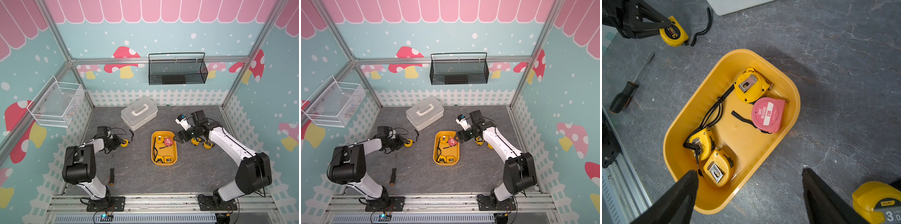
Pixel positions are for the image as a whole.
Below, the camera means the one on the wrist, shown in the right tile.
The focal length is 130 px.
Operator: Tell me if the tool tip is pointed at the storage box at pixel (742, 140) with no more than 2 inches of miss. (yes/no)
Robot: no
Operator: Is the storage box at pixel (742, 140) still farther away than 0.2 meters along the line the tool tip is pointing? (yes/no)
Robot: no
